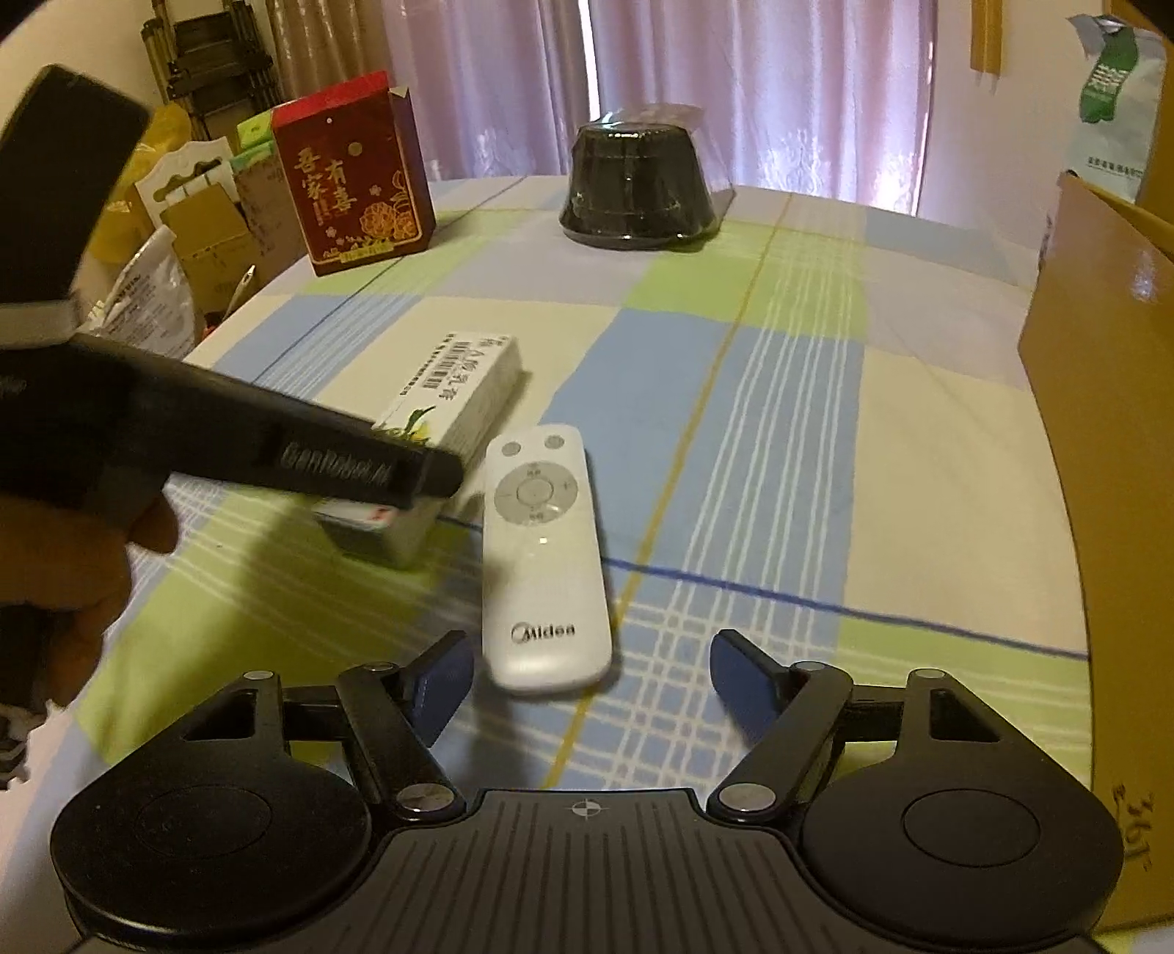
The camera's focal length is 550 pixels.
- required jaw opening for the white remote control (inches): 1.6
- shallower of the cardboard box at <348, 144> and the white remote control: white remote control
